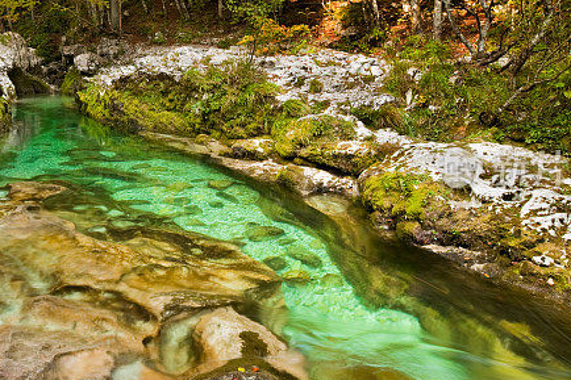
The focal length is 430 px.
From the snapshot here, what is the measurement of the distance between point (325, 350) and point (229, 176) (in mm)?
5414

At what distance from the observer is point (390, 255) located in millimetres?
6592

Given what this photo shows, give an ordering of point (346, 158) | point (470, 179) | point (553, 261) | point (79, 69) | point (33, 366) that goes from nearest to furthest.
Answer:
1. point (33, 366)
2. point (553, 261)
3. point (470, 179)
4. point (346, 158)
5. point (79, 69)

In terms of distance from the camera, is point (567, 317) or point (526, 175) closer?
point (567, 317)

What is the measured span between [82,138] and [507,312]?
35.8ft

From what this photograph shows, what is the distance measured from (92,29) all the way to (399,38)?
1367 cm

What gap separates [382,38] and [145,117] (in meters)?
7.89

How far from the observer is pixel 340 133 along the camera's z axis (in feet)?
30.6

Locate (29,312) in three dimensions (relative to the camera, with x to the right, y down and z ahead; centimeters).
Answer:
(-267, 128, 409)

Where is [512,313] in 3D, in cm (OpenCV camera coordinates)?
(248, 138, 547)

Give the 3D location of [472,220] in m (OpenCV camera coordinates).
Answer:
(2.57, 0.40, 6.69)

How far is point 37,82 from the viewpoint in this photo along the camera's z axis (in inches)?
685

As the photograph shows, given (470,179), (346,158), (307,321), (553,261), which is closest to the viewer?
(307,321)

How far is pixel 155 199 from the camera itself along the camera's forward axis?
8.02m

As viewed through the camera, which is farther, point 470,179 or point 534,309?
point 470,179

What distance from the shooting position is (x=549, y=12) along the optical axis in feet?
25.9

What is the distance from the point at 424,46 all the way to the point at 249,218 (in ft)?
23.9

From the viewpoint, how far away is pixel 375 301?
5.66m

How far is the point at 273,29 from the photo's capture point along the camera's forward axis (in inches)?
488

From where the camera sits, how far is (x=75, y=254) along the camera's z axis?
5.30 m

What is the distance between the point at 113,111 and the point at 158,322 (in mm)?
10951

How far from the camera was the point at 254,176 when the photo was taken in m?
9.21
